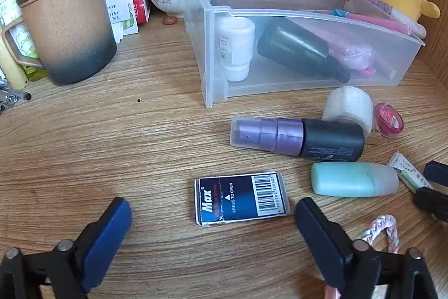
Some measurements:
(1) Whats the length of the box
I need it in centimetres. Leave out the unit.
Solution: 5.2
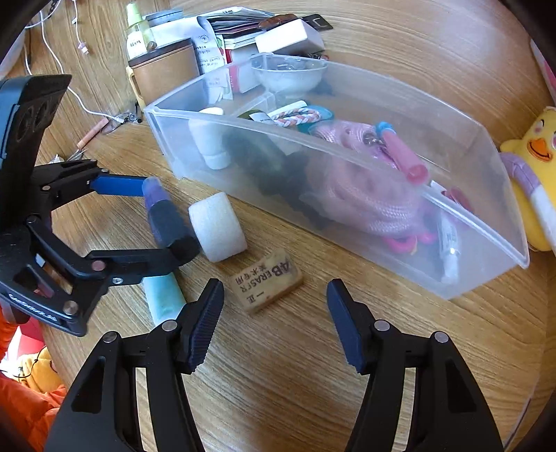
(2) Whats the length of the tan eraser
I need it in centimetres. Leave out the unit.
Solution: 3.8
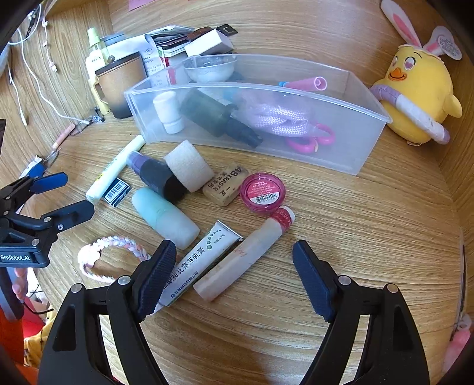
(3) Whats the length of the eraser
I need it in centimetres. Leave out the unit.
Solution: 4.0
